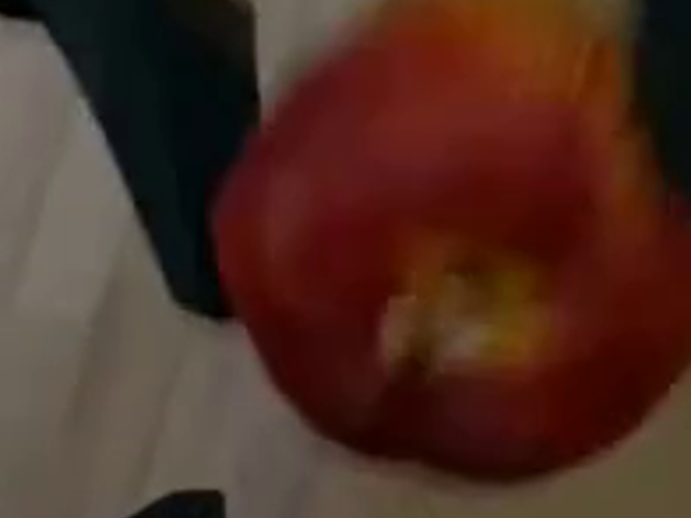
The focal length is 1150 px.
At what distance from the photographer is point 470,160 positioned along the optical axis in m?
0.132

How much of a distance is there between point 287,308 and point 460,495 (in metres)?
0.147

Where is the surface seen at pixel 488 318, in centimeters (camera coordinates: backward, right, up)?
(-13.4, 1.7, -0.7)

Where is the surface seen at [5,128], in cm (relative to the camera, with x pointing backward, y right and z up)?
(-31.6, -8.9, 3.4)

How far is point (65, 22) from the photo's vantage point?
0.168 metres

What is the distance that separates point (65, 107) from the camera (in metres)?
0.316

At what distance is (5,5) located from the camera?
22.2 centimetres

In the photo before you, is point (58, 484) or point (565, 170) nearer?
point (565, 170)

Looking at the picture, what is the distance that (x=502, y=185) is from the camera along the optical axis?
0.131m

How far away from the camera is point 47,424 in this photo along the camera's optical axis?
0.953 feet

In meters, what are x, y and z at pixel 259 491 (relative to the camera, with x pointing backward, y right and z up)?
(-0.280, -0.021, -0.057)

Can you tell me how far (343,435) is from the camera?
0.468 ft

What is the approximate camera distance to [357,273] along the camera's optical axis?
137 mm

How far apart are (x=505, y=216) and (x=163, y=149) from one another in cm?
5.3

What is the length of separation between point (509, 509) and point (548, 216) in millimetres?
156

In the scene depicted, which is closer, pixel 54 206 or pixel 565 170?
pixel 565 170

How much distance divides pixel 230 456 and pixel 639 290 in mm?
169

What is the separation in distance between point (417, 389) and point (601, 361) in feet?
0.073

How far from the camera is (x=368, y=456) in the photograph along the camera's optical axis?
14.5 centimetres
